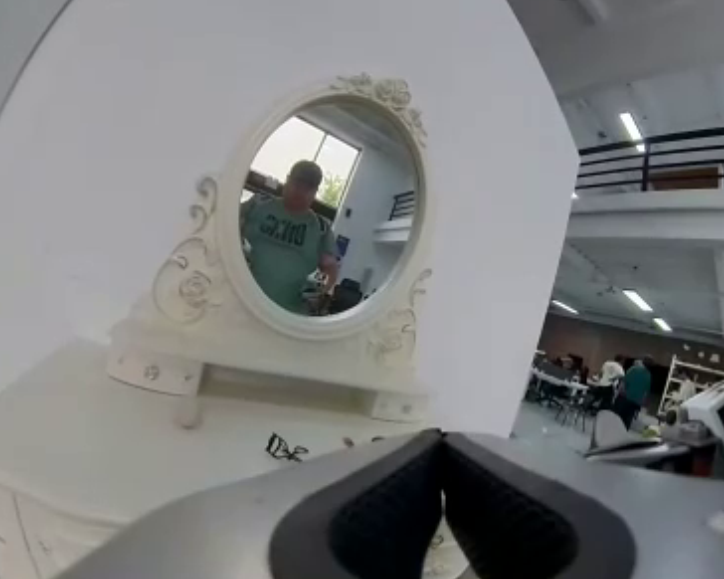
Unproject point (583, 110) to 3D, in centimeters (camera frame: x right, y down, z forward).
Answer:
(386.2, -334.1, 399.3)

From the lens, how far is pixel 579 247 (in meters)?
3.351

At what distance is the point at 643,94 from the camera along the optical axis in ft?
9.804

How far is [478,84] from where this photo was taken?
2.833 feet

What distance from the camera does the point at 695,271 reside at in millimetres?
2457

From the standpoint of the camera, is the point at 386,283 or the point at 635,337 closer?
the point at 386,283

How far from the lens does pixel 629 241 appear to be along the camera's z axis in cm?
238.6

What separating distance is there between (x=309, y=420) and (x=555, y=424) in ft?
18.742

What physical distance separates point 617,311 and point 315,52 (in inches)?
268.32

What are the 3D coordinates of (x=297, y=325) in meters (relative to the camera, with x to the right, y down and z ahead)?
(-0.158, 0.087, 0.743)

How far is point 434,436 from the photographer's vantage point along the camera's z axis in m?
0.099

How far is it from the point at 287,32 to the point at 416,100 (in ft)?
1.298

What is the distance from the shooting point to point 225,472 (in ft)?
1.280

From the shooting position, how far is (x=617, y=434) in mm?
1206

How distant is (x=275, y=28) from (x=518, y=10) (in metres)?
5.159

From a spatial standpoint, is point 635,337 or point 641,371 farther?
point 635,337

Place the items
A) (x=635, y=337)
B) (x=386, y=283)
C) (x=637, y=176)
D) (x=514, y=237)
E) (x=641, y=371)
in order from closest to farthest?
(x=386, y=283) → (x=514, y=237) → (x=637, y=176) → (x=641, y=371) → (x=635, y=337)
